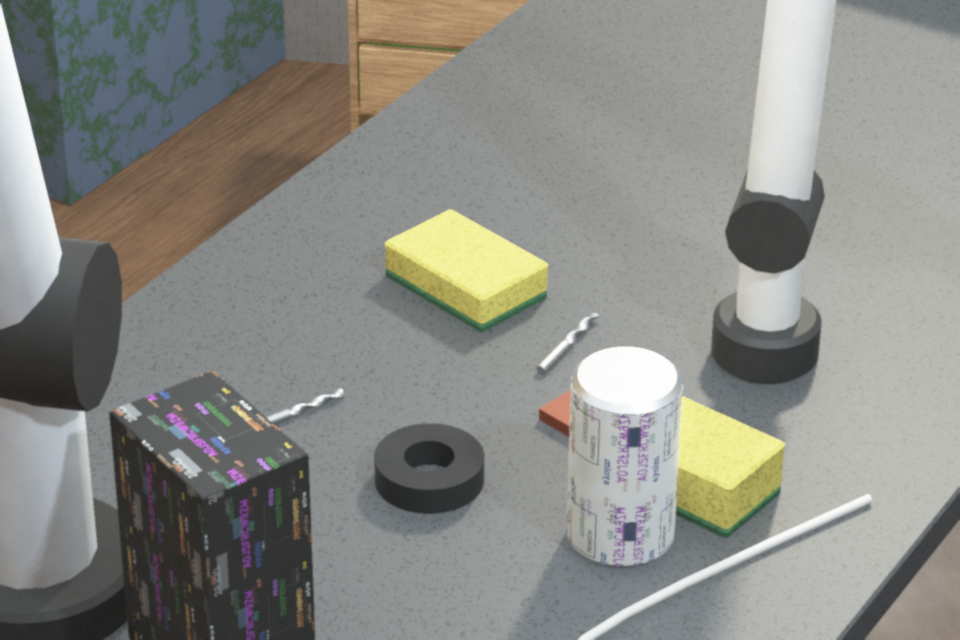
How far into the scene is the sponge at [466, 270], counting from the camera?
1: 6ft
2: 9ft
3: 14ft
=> 1: 6ft
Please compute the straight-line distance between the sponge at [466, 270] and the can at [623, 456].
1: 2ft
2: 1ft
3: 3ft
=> 2: 1ft
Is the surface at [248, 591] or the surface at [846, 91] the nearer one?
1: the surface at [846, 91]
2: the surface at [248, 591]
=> 2: the surface at [248, 591]
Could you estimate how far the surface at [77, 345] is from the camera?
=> 5ft
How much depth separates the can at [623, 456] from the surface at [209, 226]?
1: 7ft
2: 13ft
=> 1: 7ft
